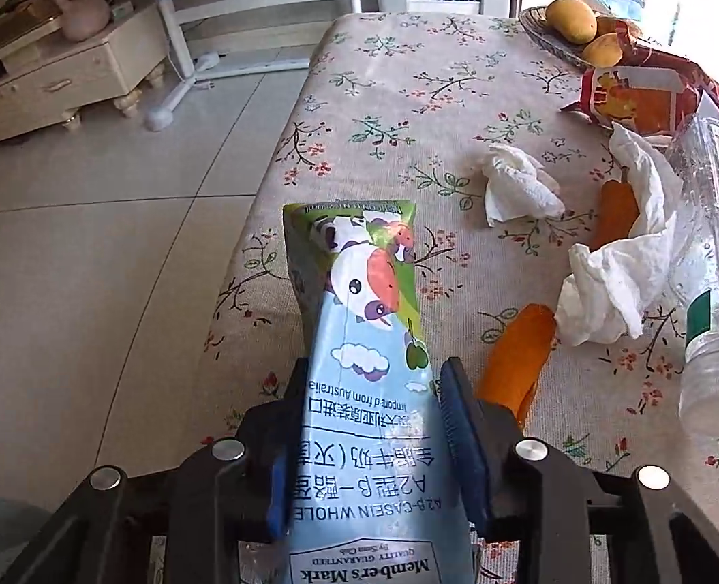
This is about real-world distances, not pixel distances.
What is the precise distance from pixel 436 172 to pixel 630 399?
151 mm

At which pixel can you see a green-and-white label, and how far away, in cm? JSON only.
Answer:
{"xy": [699, 317], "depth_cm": 12.1}

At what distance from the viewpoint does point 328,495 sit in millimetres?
81

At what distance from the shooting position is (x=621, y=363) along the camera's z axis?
0.15 m

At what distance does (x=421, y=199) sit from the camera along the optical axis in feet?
0.69

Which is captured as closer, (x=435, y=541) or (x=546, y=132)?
(x=435, y=541)

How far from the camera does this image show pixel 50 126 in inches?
48.81

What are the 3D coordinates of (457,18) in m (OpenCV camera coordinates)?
(0.093, -0.262, 0.336)

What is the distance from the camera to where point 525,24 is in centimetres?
30.4

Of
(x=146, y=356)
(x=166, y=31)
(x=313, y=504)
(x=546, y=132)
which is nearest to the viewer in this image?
(x=313, y=504)

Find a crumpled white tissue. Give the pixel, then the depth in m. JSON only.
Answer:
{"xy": [615, 285], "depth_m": 0.107}

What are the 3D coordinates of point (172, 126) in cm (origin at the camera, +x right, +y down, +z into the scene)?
(-55.1, -47.3, 107.6)

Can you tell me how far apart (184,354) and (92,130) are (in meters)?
1.02

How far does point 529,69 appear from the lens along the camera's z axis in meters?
0.28

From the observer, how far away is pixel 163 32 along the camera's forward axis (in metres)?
1.09

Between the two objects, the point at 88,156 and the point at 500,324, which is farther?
the point at 88,156

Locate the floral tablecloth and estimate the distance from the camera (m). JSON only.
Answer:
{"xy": [418, 95], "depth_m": 0.266}

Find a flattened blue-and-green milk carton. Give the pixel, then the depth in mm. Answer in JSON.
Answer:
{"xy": [370, 401], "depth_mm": 95}

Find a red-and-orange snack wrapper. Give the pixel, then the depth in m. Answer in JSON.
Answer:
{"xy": [643, 95], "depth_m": 0.191}

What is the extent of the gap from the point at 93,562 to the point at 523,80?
1.133 ft

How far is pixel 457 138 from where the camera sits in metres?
0.24

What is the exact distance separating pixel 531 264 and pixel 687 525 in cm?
14.5
